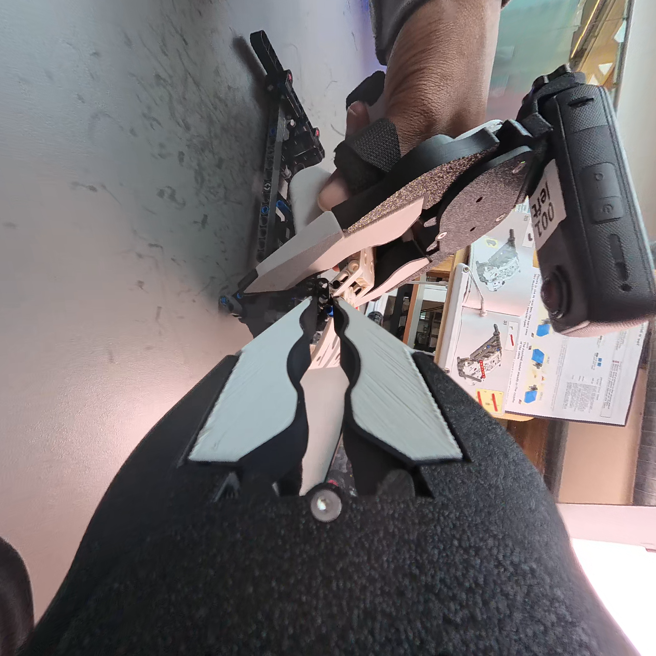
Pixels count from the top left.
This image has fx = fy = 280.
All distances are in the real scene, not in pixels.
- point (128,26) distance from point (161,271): 0.096 meters
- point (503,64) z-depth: 4.070 meters
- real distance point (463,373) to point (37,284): 0.567 meters
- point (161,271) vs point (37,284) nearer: Point (37,284)
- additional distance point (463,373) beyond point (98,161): 0.415 meters
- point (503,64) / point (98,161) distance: 6.131 meters
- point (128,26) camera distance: 0.109 meters
